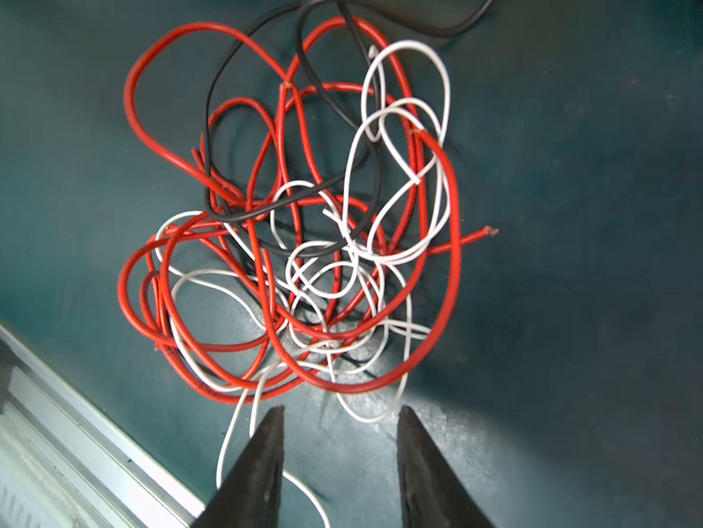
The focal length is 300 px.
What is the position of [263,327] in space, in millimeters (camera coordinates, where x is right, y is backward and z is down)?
(-49, -162, 33)

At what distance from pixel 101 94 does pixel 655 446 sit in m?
0.348

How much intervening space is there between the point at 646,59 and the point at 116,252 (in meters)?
0.291

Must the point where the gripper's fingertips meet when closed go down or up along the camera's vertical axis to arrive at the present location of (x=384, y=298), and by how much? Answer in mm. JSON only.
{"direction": "up", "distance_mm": 33}

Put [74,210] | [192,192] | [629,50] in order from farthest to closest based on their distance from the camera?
[74,210] → [192,192] → [629,50]

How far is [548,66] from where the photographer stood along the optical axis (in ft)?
0.419

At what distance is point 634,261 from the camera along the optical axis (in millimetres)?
122

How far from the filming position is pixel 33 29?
8.38 inches

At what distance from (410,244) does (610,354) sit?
3.41 inches

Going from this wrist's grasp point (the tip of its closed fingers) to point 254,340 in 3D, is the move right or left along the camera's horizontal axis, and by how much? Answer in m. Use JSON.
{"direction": "left", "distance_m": 0.046}

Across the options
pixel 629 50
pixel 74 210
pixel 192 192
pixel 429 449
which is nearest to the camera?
pixel 429 449

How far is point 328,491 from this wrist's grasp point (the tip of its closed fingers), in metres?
0.084

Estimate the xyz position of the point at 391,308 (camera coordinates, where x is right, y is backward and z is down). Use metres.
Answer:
(0.017, -0.131, 0.018)

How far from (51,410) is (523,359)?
0.313 meters

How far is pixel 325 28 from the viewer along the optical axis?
5.79 inches

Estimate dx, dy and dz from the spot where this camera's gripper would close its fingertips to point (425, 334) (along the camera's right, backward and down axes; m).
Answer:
(0.040, -0.046, -0.018)

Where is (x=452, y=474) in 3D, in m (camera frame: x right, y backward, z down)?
(0.023, -0.070, 0.045)

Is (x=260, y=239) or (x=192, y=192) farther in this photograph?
(x=192, y=192)

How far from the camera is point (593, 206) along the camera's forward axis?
0.409ft

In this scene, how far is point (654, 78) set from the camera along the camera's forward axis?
0.391ft

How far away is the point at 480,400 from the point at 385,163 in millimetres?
109

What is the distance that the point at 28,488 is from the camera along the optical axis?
21.0 cm

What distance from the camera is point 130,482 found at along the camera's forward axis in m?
0.187

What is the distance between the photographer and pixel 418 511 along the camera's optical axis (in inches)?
3.09

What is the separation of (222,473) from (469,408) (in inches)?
5.62

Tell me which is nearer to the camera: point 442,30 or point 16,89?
point 442,30

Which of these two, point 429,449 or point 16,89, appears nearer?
point 429,449
